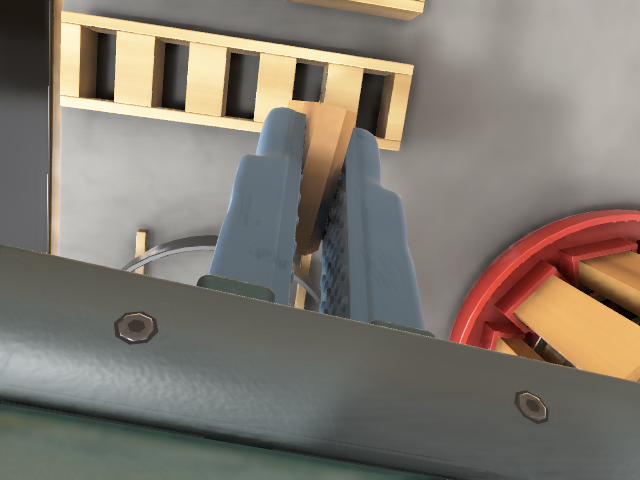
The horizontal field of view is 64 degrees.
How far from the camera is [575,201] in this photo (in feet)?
1.214

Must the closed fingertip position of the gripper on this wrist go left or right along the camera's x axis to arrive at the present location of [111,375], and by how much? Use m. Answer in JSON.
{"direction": "left", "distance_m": 0.020}

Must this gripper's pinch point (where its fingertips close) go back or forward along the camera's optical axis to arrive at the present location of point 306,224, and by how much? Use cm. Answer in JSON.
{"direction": "back", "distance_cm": 2.6}

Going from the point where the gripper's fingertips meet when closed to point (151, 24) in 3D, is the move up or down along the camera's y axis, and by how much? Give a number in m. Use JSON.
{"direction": "up", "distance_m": 0.094}

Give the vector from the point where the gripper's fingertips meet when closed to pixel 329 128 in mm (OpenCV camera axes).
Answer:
(3, 1, -31)

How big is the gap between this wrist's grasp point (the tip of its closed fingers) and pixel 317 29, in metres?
0.204

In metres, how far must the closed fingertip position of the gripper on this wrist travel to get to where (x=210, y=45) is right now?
0.177

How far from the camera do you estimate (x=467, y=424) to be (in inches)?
2.44

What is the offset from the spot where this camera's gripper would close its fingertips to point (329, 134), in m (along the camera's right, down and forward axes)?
(0.003, 0.002, -0.031)

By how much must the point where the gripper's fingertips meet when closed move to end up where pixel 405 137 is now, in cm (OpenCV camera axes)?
(5.9, -4.2, 19.7)

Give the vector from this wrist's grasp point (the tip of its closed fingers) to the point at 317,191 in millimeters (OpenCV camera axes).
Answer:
(1, 15, -28)

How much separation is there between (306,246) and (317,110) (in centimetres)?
3.2

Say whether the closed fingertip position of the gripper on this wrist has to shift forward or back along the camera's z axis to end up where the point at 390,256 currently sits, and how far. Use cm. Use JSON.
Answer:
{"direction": "back", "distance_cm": 4.7}

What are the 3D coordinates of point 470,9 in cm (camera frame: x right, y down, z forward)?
(9.6, -14.8, 33.1)

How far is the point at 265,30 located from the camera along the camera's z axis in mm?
322

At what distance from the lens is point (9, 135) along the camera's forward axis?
1.082 ft

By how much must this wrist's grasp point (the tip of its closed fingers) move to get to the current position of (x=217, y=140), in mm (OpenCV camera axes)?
(-65, -38, 186)

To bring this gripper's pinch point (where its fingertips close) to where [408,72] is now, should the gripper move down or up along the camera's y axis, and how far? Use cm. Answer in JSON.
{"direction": "up", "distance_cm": 7.3}
